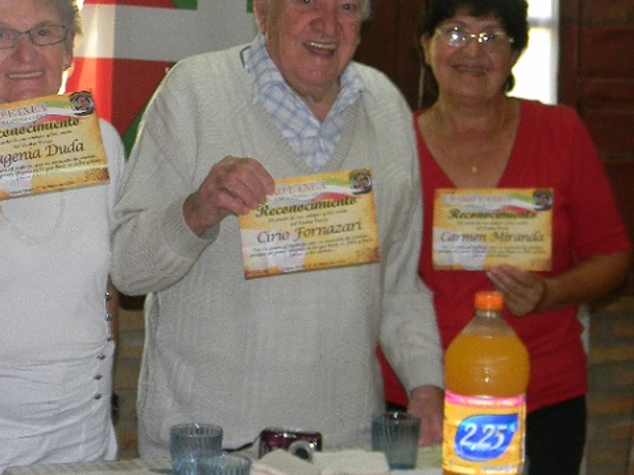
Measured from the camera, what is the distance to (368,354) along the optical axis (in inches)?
102

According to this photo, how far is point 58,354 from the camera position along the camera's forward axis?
242 cm

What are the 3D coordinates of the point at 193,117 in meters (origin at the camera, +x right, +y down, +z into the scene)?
(-0.23, -0.22, 2.58)

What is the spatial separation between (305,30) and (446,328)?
771mm

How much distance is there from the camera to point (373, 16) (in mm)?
5065

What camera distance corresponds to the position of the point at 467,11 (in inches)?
121

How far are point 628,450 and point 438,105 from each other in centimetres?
302

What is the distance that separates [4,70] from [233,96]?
16.8 inches

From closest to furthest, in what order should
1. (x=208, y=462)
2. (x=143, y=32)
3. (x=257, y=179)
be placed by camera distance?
(x=208, y=462), (x=257, y=179), (x=143, y=32)

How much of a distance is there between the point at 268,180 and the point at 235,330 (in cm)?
31

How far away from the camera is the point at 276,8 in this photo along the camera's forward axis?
2633 millimetres

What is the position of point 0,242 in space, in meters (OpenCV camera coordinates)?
(-0.54, 0.01, 2.40)

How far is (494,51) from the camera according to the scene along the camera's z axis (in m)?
3.12

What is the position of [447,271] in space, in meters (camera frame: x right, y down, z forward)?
(0.28, 0.07, 2.95)

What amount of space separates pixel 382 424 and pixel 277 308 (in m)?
0.33

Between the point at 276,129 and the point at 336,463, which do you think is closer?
the point at 336,463

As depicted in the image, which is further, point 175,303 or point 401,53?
point 401,53

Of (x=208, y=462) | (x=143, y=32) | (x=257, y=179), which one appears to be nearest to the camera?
(x=208, y=462)

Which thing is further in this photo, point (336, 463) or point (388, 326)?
point (388, 326)

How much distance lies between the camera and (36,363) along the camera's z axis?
2400 mm

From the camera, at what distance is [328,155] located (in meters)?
2.61

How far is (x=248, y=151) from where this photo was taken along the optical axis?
255 cm

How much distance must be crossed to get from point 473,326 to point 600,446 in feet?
13.6
